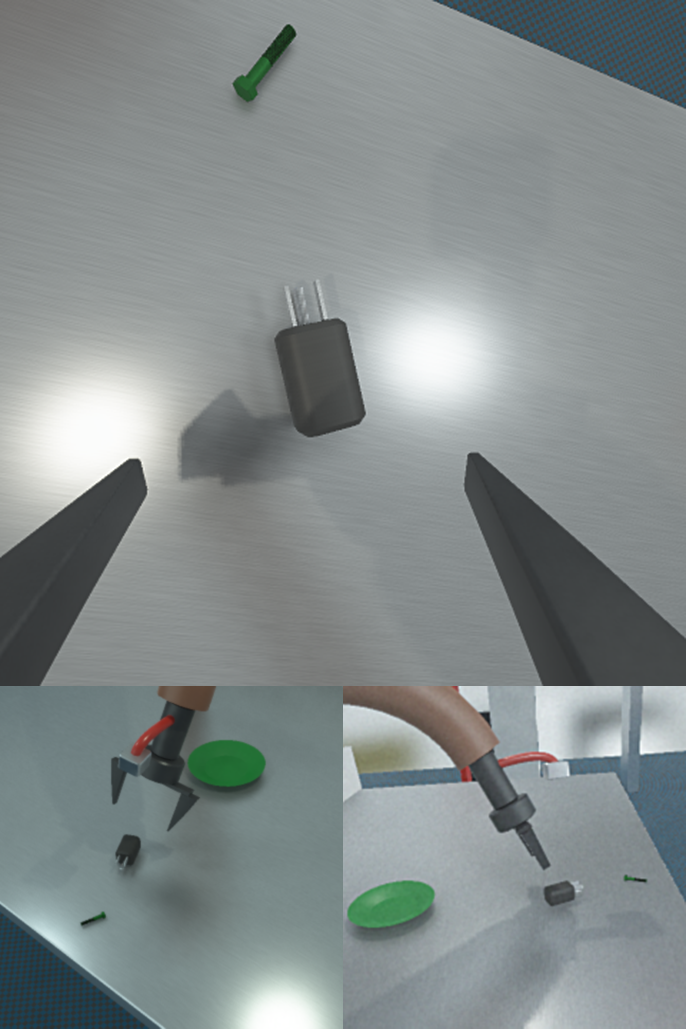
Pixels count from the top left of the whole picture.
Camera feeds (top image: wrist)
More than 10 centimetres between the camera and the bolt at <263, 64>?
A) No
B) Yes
B
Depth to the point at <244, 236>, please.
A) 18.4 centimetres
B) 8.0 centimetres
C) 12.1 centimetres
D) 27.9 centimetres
A
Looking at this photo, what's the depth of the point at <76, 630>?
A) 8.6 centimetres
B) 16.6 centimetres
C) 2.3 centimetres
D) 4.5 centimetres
B
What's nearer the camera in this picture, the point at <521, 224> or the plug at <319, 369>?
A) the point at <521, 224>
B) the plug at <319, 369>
B
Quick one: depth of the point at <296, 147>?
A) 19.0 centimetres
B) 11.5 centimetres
A
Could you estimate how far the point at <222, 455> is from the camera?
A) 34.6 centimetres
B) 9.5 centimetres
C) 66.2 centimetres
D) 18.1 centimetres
D
